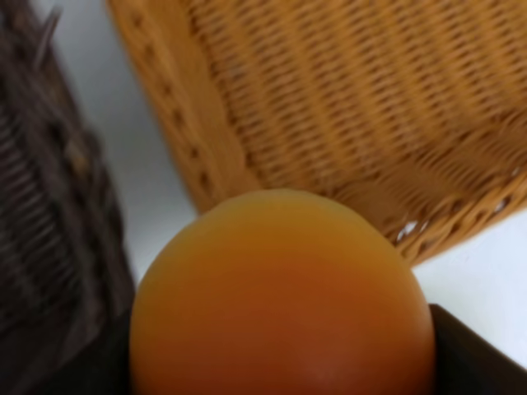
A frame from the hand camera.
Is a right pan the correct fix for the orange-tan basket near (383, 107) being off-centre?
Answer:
yes
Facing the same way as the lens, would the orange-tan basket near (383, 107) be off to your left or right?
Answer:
right
